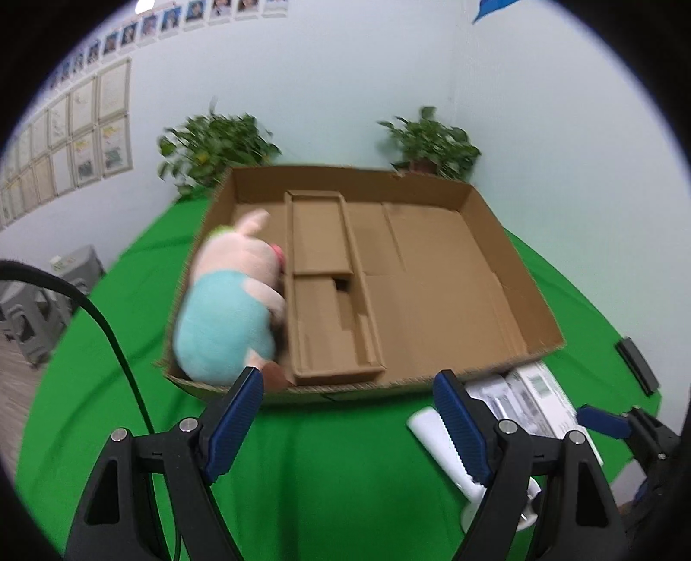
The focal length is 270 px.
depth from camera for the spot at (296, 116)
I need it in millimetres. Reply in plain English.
Around 1023 millimetres.
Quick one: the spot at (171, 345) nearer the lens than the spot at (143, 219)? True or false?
True.
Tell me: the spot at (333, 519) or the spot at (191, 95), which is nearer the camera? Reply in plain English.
Looks like the spot at (333, 519).
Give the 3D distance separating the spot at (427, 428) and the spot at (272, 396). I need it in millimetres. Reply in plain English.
Close to 150 millimetres.
